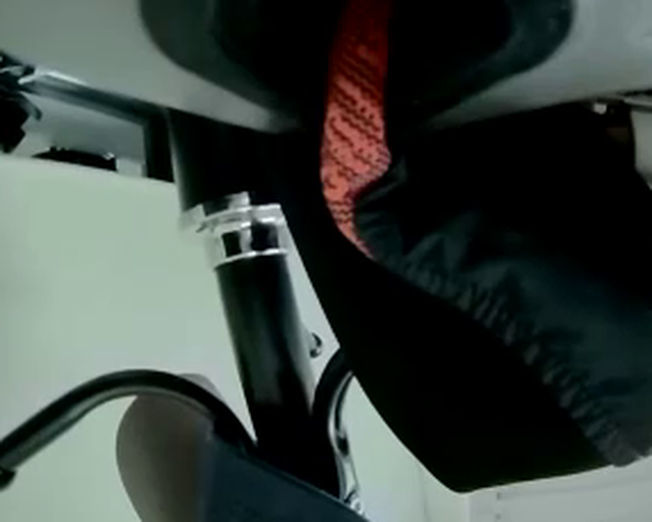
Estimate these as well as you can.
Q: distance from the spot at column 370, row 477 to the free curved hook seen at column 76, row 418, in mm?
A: 1164
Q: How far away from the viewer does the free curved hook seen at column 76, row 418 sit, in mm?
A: 113
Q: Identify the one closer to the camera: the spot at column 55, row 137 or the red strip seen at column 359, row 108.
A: red strip seen at column 359, row 108
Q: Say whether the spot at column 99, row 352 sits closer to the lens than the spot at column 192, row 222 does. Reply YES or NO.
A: NO.
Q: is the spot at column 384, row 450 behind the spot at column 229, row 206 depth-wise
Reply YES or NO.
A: YES.
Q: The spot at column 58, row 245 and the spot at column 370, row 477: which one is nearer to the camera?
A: spot at column 58, row 245
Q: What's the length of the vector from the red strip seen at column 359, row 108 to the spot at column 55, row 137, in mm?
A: 1166
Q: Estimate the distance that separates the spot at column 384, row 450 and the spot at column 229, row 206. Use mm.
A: 1307
